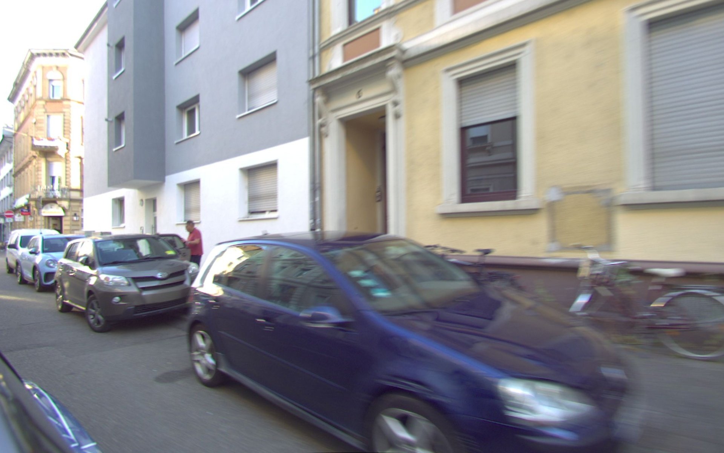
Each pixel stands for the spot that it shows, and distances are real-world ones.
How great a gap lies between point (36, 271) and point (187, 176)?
474 centimetres

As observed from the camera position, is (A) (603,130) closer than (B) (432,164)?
Yes

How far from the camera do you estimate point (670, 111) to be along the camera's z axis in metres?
4.42

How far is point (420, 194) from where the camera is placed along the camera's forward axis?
256 inches

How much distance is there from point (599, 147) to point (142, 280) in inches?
273

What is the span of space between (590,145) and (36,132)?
4259 centimetres

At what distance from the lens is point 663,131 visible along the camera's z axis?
4503 mm

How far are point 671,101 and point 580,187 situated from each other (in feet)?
4.30

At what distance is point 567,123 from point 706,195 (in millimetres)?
1678

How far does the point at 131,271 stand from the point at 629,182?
7158 mm

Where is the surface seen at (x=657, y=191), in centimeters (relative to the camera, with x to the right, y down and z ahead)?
(342, -38, 427)

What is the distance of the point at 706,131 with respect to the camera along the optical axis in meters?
4.21

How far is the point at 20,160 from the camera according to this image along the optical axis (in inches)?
1575

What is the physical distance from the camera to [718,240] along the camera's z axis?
402 centimetres

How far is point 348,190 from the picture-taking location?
8.07 meters

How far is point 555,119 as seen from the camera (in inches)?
201

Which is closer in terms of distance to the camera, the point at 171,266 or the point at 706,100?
the point at 706,100

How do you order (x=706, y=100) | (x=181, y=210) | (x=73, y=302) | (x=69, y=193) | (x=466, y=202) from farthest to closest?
(x=69, y=193)
(x=181, y=210)
(x=73, y=302)
(x=466, y=202)
(x=706, y=100)

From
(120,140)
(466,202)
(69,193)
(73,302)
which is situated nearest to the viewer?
(466,202)

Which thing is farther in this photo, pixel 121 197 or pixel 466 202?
pixel 121 197

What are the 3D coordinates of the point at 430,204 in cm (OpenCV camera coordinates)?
(126, -35, 635)

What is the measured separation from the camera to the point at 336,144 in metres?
7.80

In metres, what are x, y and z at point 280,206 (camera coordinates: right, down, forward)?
(-1.81, -0.44, 8.95)
